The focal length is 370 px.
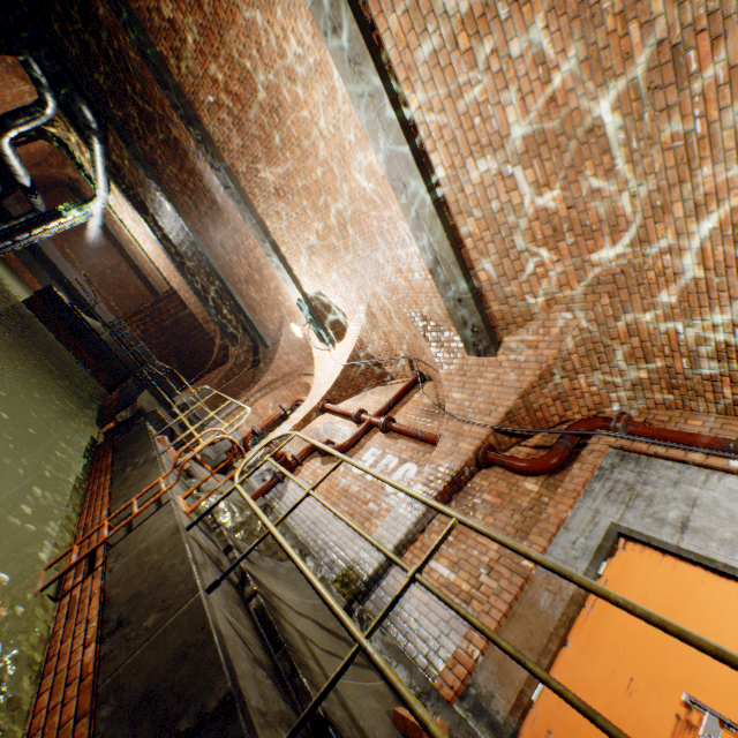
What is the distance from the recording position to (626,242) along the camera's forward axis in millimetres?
3775

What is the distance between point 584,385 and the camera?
487 cm

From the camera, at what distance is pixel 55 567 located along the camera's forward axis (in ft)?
12.2

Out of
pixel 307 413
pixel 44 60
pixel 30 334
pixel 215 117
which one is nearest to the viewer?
pixel 215 117

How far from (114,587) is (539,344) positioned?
5.17 m

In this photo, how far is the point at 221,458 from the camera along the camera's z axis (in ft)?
28.3

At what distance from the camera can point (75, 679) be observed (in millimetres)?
2393

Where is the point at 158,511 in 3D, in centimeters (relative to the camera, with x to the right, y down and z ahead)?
(-213, 144, 374)

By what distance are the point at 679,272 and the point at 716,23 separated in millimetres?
1907

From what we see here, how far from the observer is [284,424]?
946 cm

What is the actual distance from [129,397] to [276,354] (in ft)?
16.0

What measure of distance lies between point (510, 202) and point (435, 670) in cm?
490

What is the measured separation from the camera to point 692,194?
10.5 feet

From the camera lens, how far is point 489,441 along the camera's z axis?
5270mm

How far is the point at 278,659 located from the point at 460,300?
449 cm

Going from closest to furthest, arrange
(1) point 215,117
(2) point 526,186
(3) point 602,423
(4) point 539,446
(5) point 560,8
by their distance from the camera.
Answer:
(5) point 560,8, (2) point 526,186, (3) point 602,423, (4) point 539,446, (1) point 215,117

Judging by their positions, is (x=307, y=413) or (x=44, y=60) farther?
(x=44, y=60)

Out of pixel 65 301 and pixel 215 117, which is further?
pixel 65 301

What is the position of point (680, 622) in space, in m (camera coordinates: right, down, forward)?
(2.43, 1.97, 2.88)

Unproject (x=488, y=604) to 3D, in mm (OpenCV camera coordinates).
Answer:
(1152, 2277, 3562)

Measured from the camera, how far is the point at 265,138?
22.7 ft

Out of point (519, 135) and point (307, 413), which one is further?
point (307, 413)

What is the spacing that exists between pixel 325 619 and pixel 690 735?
303cm
